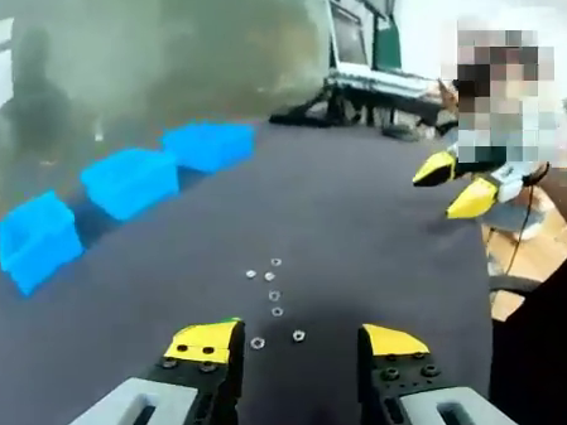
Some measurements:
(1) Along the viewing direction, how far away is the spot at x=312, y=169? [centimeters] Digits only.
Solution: 44.3
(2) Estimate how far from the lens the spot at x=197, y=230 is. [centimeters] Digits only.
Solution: 30.3
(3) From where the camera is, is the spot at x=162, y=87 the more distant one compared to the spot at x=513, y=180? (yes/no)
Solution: yes
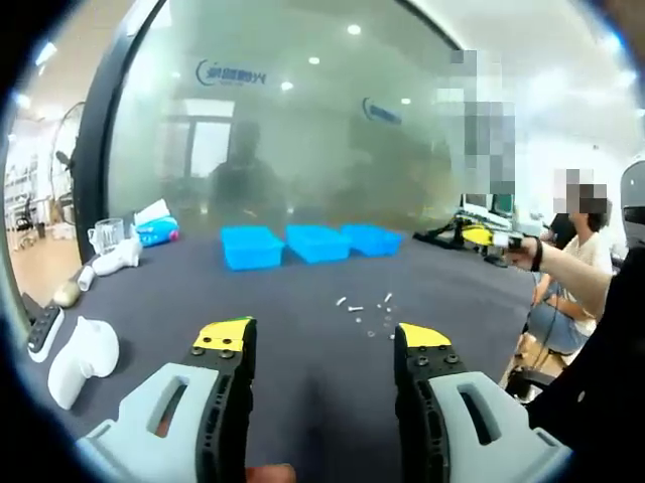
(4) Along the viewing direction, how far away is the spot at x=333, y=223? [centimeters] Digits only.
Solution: 82.4
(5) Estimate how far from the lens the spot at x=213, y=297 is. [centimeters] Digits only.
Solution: 28.9
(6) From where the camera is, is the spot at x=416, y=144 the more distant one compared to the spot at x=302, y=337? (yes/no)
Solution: yes
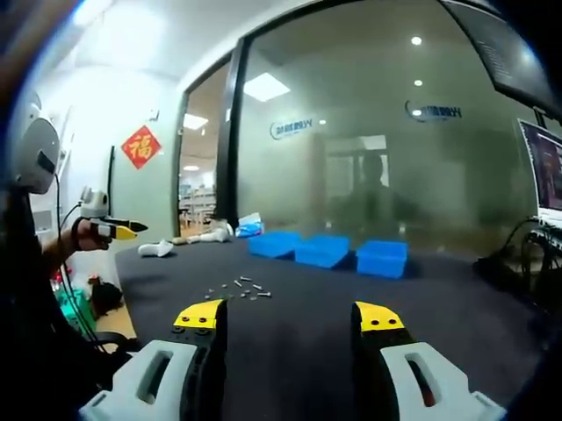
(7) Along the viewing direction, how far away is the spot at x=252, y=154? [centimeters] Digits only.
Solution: 97.0
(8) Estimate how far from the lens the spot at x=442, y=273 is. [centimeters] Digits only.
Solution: 33.4
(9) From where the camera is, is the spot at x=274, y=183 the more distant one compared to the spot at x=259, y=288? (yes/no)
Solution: yes
